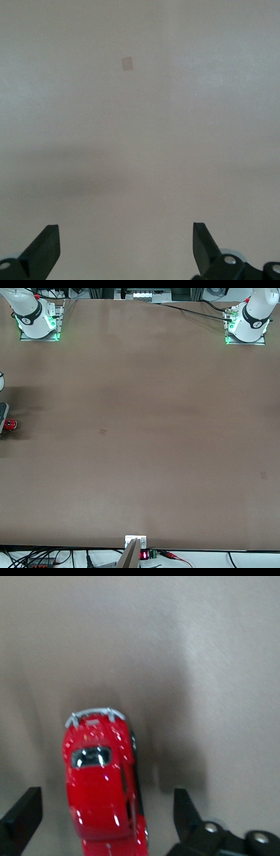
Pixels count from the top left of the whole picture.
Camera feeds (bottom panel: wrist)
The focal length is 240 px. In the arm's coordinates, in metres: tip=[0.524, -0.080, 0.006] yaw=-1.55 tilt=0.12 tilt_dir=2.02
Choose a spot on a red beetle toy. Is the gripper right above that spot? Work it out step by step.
Red beetle toy: pixel (103, 791)
Going straight down, the gripper lands at: (110, 795)
Offset right in the picture ≈ 0.001 m
Offset up in the picture ≈ 0.020 m
Picture right, in the arm's axes = (cos(yaw), sin(yaw)) = (cos(-1.55), sin(-1.55)) = (0.021, -1.000)
Picture up, in the arm's axes = (-sin(yaw), cos(yaw)) = (1.000, 0.021)
Move = offset right × picture right + offset up × picture up = 0.001 × (0.021, -1.000) + 0.020 × (1.000, 0.021) = (0.020, -0.001) m
New position = tip + move = (0.524, -0.080) + (0.020, -0.001) = (0.544, -0.081) m
Length of the move = √(0.020² + (-0.001)²) = 0.02002 m
Lined up (within 0.02 m)? 0.02002 ≥ 0.02, so no
